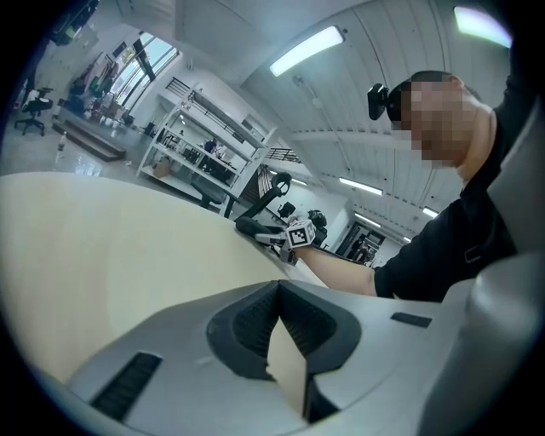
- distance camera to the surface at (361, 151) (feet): 7
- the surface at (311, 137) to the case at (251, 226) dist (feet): 10
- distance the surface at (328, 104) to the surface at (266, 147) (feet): 5
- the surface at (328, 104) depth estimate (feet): 6
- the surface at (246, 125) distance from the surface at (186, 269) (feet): 32
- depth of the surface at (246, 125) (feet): 25
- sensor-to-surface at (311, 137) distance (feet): 9
